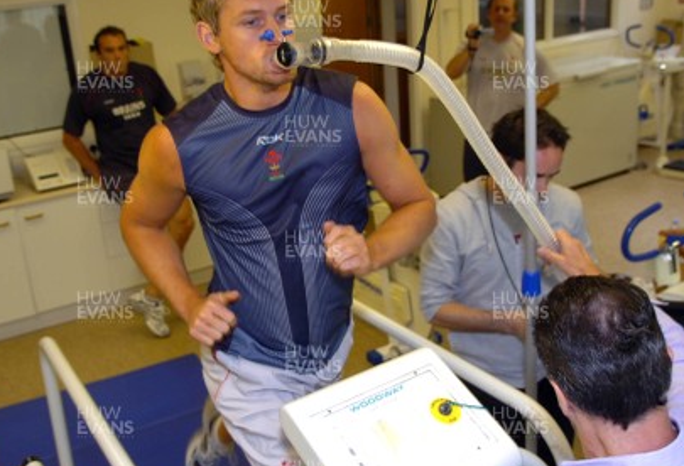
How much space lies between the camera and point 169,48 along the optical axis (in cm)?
544

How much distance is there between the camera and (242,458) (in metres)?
3.53

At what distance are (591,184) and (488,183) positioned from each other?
4.70 m

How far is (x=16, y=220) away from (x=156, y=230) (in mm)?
3082

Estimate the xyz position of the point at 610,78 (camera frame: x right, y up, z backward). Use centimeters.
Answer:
(215, 124, -673)

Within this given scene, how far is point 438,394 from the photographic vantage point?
150 cm

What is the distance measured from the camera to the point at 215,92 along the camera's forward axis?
1.84 m

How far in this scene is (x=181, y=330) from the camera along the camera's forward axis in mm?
4962

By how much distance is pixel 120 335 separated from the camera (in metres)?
4.93

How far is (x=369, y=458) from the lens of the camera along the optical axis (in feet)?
4.47

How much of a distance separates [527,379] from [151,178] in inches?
40.7

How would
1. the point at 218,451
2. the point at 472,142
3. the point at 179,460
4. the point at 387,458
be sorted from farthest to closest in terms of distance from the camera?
the point at 179,460 > the point at 218,451 > the point at 472,142 > the point at 387,458

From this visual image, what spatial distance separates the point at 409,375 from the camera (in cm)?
153

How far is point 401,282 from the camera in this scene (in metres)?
4.01

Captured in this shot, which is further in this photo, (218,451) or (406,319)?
(406,319)

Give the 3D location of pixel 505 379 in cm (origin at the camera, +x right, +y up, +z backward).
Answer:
(49, -44, -253)

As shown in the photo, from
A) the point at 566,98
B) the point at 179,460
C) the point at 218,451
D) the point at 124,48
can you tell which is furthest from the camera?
the point at 566,98

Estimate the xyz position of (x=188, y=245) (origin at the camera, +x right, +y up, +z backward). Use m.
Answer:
(-0.98, -0.08, -5.33)

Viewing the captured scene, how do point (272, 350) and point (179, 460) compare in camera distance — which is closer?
point (272, 350)

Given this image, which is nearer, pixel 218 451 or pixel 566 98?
pixel 218 451

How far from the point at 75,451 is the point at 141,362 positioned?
937 mm

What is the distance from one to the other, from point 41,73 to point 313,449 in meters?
4.44

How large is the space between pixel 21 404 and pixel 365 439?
10.9ft
